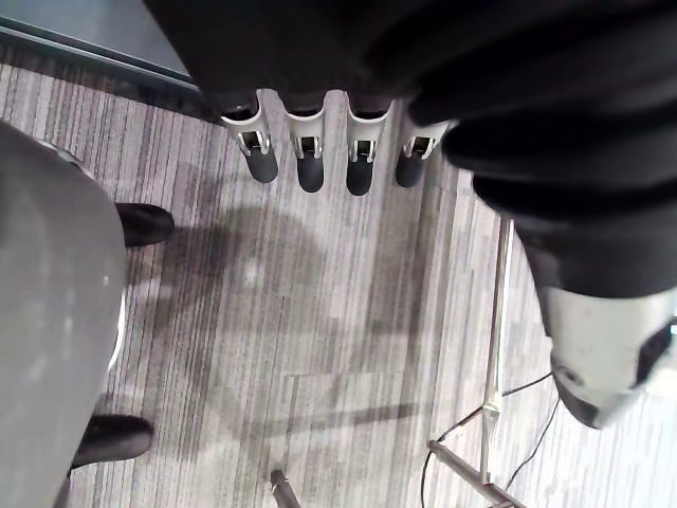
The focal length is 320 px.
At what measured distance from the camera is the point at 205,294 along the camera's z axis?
0.580 metres

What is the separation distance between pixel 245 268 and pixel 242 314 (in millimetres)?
88

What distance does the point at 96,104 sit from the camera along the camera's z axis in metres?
0.500

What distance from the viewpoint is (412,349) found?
796 mm

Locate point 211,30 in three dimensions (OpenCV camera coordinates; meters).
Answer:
(-0.028, -0.047, 0.065)

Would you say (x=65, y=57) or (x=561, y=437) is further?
(x=561, y=437)

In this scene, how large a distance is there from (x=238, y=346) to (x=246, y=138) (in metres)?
0.550

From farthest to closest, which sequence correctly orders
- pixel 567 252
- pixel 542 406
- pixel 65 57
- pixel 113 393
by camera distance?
pixel 542 406
pixel 113 393
pixel 65 57
pixel 567 252

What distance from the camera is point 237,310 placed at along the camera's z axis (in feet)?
1.989

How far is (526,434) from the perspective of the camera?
1018 mm

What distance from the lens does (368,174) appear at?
162mm

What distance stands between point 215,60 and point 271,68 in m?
0.013

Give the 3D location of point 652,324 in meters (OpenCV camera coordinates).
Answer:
(0.076, 0.015, 0.082)

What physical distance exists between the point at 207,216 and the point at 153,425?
0.371 m

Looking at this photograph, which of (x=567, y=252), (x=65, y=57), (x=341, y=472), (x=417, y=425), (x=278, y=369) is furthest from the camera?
(x=417, y=425)

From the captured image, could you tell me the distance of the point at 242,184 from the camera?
0.605m

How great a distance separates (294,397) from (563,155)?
0.688 meters

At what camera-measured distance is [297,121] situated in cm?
12.8

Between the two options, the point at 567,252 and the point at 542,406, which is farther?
the point at 542,406

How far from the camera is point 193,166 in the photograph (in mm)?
567

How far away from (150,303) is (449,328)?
67.7cm

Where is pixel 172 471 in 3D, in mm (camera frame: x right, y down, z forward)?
(-313, 367, 569)
